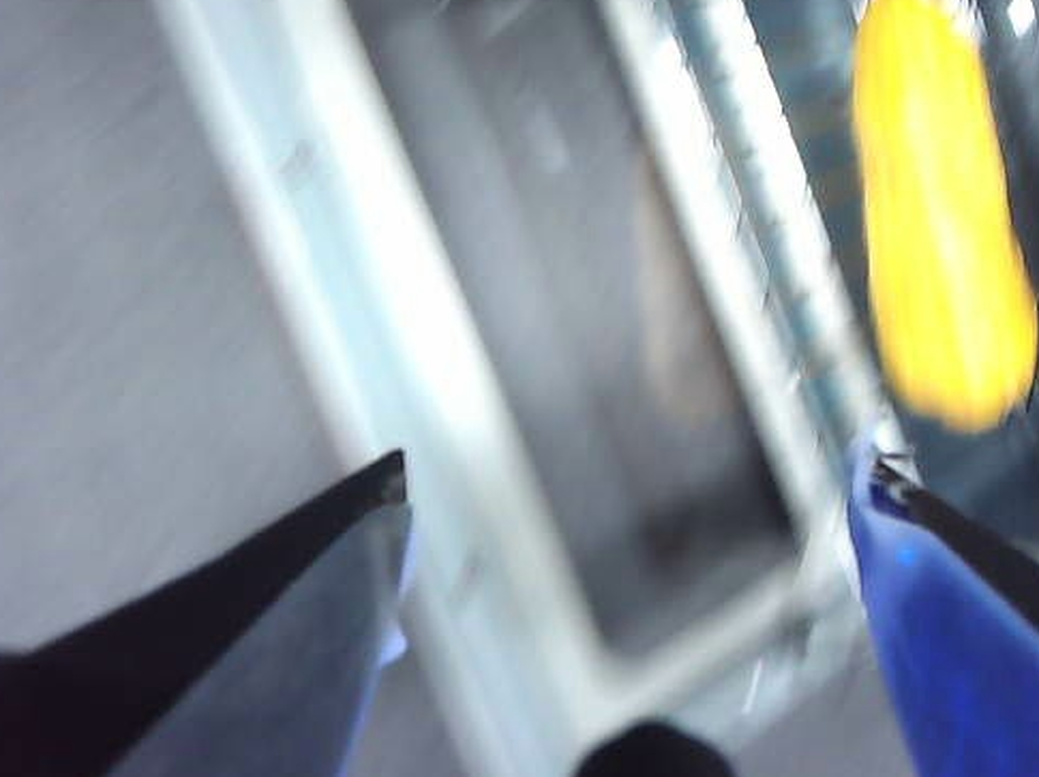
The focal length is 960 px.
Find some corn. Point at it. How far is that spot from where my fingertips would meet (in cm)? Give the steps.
Where the fingertips would meet: pixel (637, 476), depth ~ 13.4 cm
Corn: pixel (952, 298), depth ~ 28.0 cm
Forward = object depth - fingertip depth = 28.0 - 13.4 = 14.6 cm
Right of the fingertips ~ 9.1 cm
Down from the fingertips ~ -2.3 cm
Total distance = sqrt(forward**2 + right**2 + down**2) = sqrt(14.6**2 + 9.1**2 + (-2.3)**2) = 17.4 cm
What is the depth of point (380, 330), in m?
0.275
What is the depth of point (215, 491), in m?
0.267
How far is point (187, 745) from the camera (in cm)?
7.6
